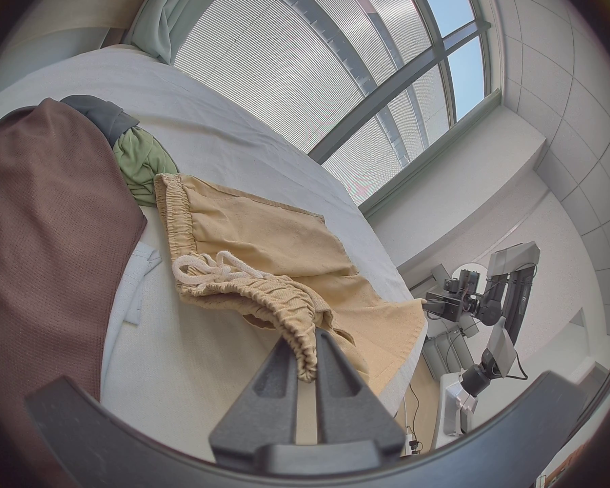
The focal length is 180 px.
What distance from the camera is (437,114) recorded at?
1320 millimetres

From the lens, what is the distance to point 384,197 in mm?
2024

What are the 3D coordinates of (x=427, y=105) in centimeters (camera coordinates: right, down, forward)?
(121.7, -135.1, 122.0)

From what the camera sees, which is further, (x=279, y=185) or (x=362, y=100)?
(x=362, y=100)

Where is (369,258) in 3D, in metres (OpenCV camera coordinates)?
(0.283, 0.065, 0.746)

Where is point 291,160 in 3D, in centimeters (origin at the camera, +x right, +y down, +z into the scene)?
(-6.4, -41.0, 81.1)

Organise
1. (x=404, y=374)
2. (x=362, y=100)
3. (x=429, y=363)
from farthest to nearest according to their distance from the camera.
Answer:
(x=429, y=363)
(x=362, y=100)
(x=404, y=374)

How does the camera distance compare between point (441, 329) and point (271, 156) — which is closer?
point (271, 156)

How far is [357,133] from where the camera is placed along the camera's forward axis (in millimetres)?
1334

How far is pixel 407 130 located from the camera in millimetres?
1415

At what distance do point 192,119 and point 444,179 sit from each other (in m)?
2.34

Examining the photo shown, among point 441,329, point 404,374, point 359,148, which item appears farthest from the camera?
point 441,329

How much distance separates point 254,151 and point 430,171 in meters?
2.13

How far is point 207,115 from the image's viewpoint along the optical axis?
1.440 feet

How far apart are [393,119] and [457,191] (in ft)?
3.58

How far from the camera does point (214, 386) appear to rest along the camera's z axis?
0.429ft

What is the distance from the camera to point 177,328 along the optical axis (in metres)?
0.14

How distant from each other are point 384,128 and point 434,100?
69.0cm

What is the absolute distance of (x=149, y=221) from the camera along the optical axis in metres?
0.17

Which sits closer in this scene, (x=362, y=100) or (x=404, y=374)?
(x=404, y=374)

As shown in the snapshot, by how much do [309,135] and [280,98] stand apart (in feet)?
1.36

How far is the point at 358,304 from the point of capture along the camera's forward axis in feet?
1.23

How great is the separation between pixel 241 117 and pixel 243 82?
44.4 cm
